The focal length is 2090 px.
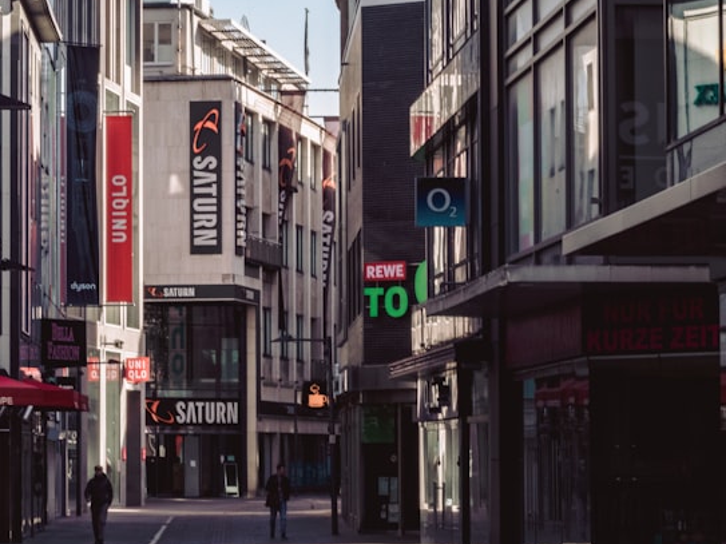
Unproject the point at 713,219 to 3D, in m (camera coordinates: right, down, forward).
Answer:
(2.94, -0.44, 17.71)

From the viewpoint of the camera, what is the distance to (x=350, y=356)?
5420 cm

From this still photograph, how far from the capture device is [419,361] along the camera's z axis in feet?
120

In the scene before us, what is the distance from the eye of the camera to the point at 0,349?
155 ft

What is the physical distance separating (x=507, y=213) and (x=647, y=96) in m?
5.50

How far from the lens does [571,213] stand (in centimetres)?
2640

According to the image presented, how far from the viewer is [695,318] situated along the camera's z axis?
23974 millimetres

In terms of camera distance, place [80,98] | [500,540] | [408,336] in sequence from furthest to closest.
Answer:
[80,98], [408,336], [500,540]

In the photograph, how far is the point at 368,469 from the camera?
167ft

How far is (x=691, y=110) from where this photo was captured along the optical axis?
20.3 m

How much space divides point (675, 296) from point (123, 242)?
141ft

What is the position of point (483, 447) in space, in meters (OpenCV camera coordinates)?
(1.79, 2.61, 31.23)

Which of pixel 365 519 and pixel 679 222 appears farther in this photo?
pixel 365 519

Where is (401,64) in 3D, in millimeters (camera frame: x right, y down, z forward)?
(951, -5111, 51783)

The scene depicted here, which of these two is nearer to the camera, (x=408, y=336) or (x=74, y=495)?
(x=408, y=336)

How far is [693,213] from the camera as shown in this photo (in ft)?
56.7

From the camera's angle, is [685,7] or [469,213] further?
[469,213]

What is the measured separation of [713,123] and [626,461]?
7.16 metres

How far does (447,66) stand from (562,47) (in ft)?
27.3

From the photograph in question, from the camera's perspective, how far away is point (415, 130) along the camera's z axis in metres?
38.0

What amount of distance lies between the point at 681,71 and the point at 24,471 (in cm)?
2988

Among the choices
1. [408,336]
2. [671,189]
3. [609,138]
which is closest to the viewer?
[671,189]

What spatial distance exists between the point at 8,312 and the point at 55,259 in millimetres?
13193
